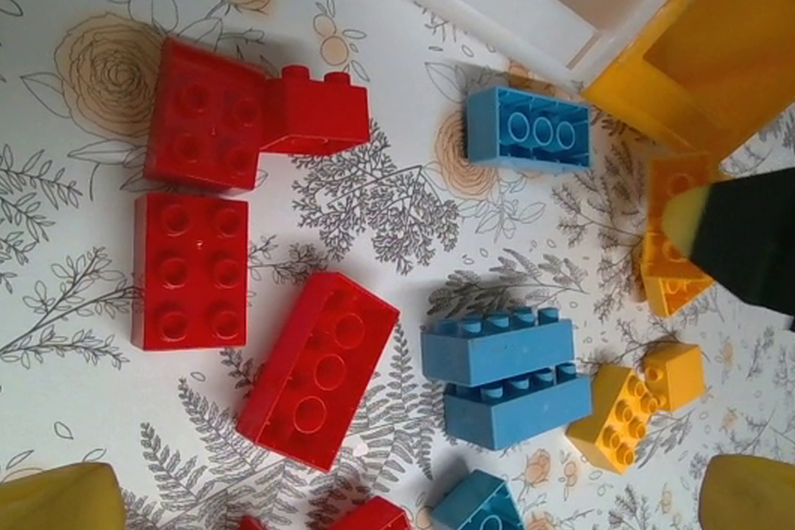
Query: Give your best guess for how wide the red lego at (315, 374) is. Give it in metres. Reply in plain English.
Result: 0.035 m wide.
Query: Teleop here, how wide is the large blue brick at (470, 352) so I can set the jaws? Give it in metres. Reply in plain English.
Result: I'd put it at 0.028 m.
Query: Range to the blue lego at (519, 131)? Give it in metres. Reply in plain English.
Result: The depth is 0.266 m.
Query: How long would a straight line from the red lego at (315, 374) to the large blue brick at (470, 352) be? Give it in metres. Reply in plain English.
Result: Around 0.063 m, point to point.
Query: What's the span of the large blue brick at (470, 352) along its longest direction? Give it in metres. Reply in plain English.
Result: close to 0.070 m
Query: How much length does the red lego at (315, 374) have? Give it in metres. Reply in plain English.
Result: About 0.063 m, I think.
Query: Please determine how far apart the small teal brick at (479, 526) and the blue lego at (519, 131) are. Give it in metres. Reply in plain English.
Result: roughly 0.174 m
